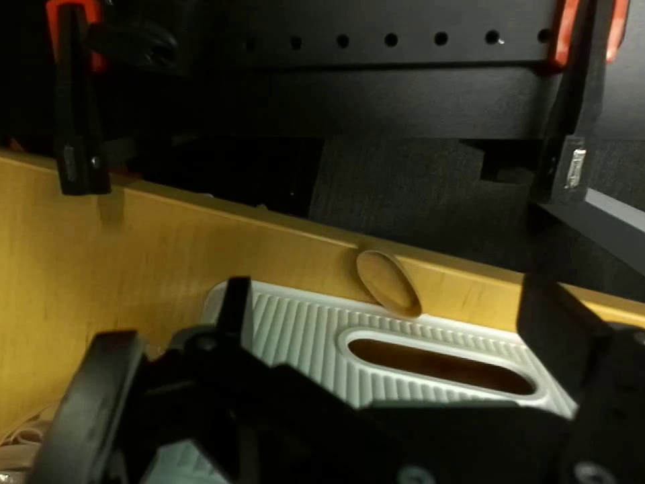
Looking at point x=91, y=306 and point x=583, y=351, the one further back is point x=91, y=306.
Point x=492, y=175 sits 0.330 meters from the camera.
Weighing point x=110, y=434 against point x=535, y=67 for camera distance, the nearer is point x=110, y=434.
Given point x=209, y=259 and point x=56, y=113, the farther one from the lens is point x=209, y=259.
